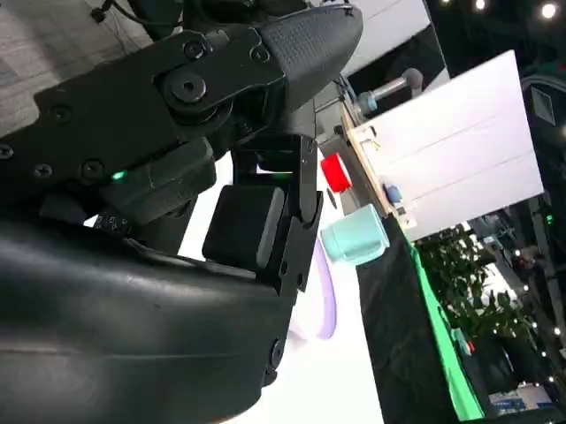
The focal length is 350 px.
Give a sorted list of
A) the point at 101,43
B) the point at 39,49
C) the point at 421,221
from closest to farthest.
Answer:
the point at 39,49 < the point at 101,43 < the point at 421,221

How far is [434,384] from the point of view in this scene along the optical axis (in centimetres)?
78.2

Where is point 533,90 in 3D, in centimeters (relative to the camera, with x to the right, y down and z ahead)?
(245.2, -122.0, 335.8)

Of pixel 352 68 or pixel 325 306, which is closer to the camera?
pixel 325 306

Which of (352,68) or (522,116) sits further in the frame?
(352,68)

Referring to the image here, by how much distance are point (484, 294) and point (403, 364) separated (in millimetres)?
3617

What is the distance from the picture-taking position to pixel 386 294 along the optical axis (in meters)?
1.043

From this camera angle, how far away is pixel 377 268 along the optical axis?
3.726ft

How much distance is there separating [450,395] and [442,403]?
2.5cm

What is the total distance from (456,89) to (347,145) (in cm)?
70.9

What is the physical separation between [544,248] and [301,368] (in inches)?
211.77

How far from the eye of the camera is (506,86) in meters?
1.978

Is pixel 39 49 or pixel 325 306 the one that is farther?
pixel 39 49

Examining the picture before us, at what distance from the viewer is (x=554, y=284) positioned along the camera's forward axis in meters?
4.451

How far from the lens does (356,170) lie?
2.128 meters

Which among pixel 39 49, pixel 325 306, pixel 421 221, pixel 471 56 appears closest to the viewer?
pixel 325 306

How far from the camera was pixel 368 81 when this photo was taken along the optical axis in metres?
2.740

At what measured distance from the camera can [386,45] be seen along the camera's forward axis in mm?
2681

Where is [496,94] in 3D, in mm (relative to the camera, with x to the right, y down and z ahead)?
(1247, -708, 2007)

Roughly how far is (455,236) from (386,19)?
8.368 feet

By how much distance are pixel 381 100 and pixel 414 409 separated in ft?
6.683

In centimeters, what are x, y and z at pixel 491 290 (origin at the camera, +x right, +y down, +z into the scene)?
(234.0, 85.1, 386.6)

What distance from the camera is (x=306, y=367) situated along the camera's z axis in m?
0.322
